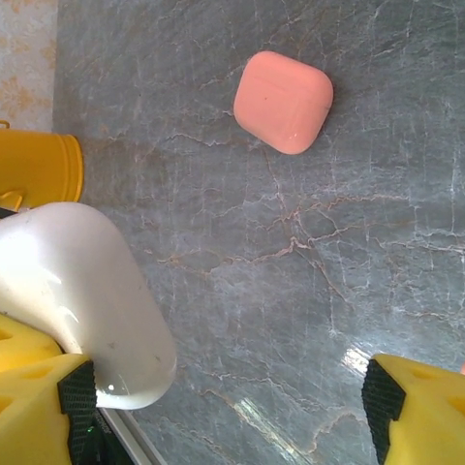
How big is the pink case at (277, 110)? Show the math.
Real span ≈ 4.3 cm
Edges: (264, 141), (298, 62)
Span in pixels = √((298 − 264)² + (141 − 62)²) = 86 px
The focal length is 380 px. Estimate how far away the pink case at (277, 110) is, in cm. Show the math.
Depth = focal length × real span ÷ span in pixels = 380 × 4.3 ÷ 86 = 19.0 cm
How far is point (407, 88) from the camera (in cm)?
16.7
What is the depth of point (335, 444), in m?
0.20
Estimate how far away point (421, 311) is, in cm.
16.7
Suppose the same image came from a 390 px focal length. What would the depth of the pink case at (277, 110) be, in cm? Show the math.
Depth = focal length × real span ÷ span in pixels = 390 × 4.3 ÷ 86 = 19.5 cm
